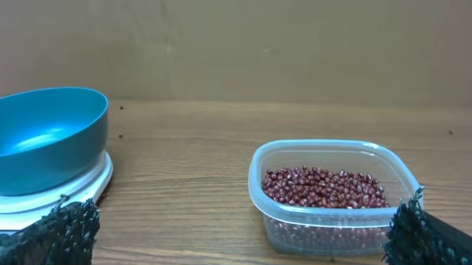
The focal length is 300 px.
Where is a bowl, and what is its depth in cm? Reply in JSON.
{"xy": [308, 230], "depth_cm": 26.1}
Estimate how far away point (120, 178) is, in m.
0.402
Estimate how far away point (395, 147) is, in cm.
47.1
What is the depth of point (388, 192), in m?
0.323
